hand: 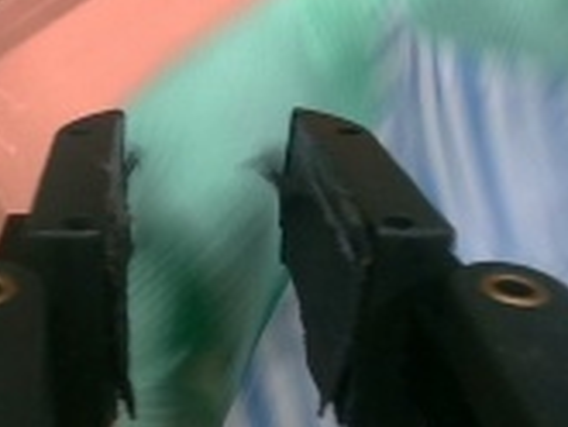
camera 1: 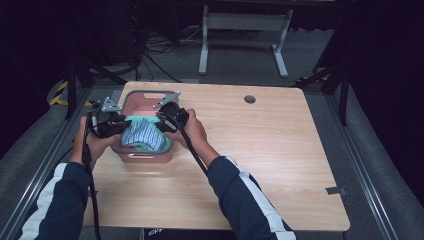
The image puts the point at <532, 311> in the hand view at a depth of 7.4 centimetres.
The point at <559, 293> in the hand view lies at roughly 7.7 centimetres from the camera.
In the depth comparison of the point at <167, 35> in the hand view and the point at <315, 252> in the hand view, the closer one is the point at <315, 252> in the hand view.
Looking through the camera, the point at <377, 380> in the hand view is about 8.6 centimetres away.
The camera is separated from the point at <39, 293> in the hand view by 7.1 centimetres.
